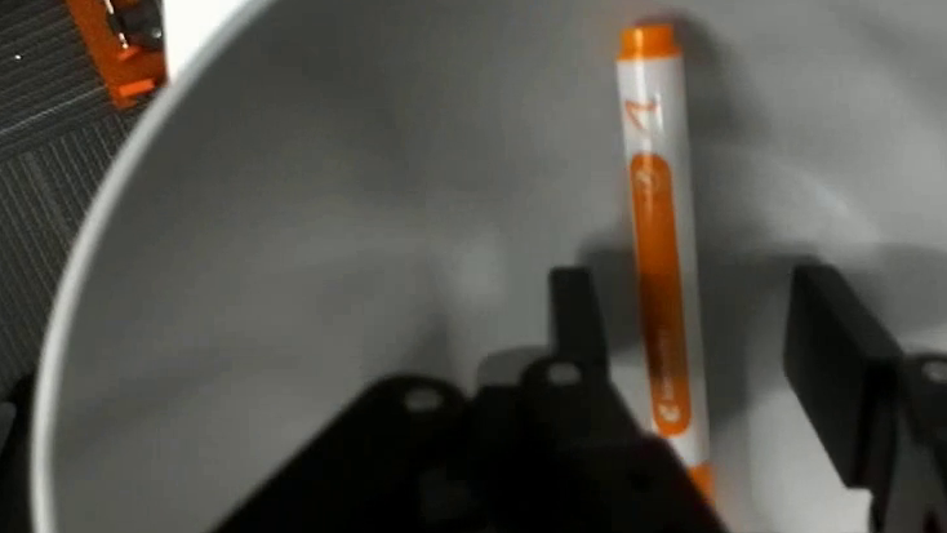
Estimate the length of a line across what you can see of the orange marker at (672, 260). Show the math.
Real size: about 1.1 cm
Edge pixels: (634, 264), (696, 258)
Apparent size = sqrt((696 - 634)^2 + (264 - 258)^2) = 62 px
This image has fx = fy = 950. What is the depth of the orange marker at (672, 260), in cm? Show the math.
Depth = focal length * real size / apparent size = 950 * 1.1 / 62 = 16.9 cm
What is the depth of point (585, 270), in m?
0.163
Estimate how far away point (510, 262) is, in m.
0.174
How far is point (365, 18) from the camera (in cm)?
11.2
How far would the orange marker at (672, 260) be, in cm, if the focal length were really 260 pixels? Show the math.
Depth = focal length * real size / apparent size = 260 * 1.1 / 62 = 4.6 cm
